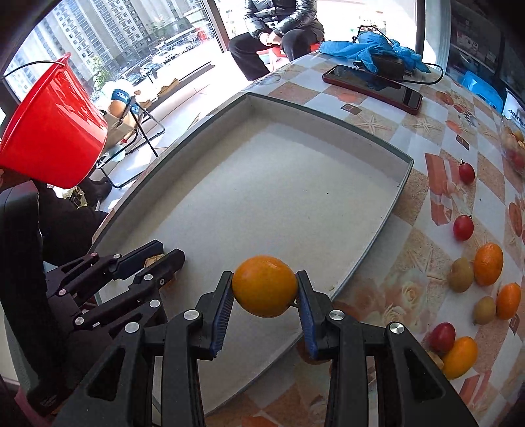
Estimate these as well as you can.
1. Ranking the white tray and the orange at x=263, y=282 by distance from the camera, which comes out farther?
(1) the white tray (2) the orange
1
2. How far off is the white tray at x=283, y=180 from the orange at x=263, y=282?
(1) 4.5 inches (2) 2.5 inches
1
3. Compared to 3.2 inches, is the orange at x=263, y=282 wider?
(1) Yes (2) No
2
